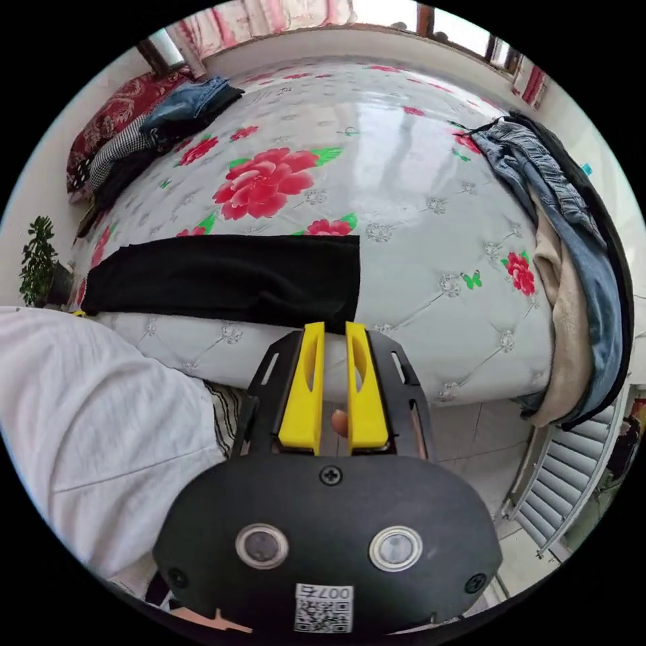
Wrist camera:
**Need depth of the pants located at (229,276) from the camera. Use cm.**
37.1 centimeters.

**Nearer to camera: the point at (292,289), or the point at (176,259)?**
The point at (292,289).

**How far is the point at (228,371) from where the picture was taken in cm?**
35.9 centimeters.

